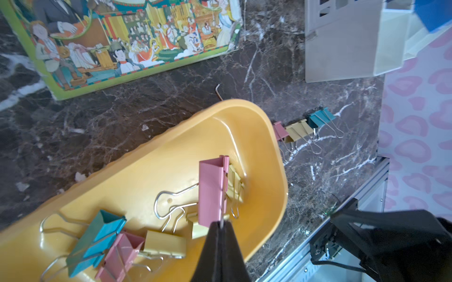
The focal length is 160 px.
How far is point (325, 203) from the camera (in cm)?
38.0
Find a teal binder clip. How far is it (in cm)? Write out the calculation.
Pixel: (96, 241)
Opposite edges: (82, 236), (104, 252)
Span in the image = √((104 − 82)² + (252 − 236)²) = 27 px
Actual span ≈ 2.6 cm
Distance = focal length × actual span ÷ span in the image = 160 × 2.6 ÷ 27 = 15.4 cm
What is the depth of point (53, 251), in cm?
14.4
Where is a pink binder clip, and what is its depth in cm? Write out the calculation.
Pixel: (281, 133)
Opposite edges: (273, 123), (283, 137)
Span in the image = √((283 − 273)² + (137 − 123)²) = 17 px
Actual span ≈ 2.5 cm
Distance = focal length × actual span ÷ span in the image = 160 × 2.5 ÷ 17 = 23.5 cm
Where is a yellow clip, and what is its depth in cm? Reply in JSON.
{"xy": [160, 243], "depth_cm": 17.8}
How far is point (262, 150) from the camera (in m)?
0.182
